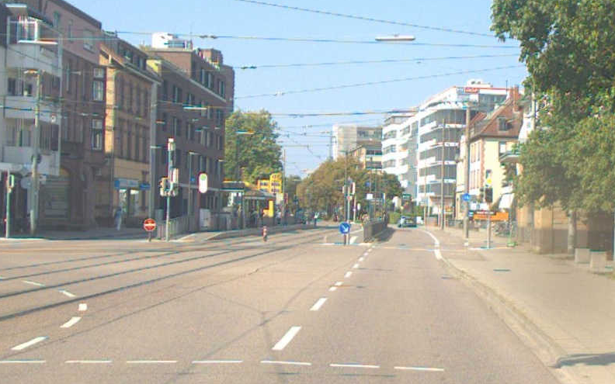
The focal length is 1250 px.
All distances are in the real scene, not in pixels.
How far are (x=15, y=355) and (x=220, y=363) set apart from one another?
2460 millimetres

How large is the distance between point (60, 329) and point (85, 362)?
171 inches

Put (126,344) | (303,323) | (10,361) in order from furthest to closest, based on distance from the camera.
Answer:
(303,323)
(126,344)
(10,361)

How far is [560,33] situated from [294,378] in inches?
552

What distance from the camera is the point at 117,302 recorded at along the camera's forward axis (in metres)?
22.0

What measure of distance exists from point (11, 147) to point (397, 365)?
213 feet

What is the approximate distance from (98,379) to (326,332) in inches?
205

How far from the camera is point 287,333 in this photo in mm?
16091

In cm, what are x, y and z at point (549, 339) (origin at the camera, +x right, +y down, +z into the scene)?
(295, 172, 1512)

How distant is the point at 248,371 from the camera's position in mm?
12018

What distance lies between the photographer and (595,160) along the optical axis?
35153 millimetres

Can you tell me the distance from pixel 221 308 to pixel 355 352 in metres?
7.02

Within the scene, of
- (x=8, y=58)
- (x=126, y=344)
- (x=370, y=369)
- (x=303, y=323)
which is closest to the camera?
(x=370, y=369)

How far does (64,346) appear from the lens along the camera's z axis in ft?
48.1

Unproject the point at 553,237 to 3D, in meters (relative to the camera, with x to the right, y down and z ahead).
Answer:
(10.70, 1.91, 54.01)

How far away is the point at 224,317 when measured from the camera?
18.7 metres

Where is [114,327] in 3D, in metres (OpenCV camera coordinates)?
(-2.58, 1.74, 17.15)

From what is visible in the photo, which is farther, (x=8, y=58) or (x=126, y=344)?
(x=8, y=58)

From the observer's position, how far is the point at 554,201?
5403 centimetres

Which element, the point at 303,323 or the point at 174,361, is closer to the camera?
the point at 174,361

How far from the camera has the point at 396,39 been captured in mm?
53843

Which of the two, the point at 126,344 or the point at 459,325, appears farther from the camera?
the point at 459,325

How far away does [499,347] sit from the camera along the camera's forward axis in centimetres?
1507
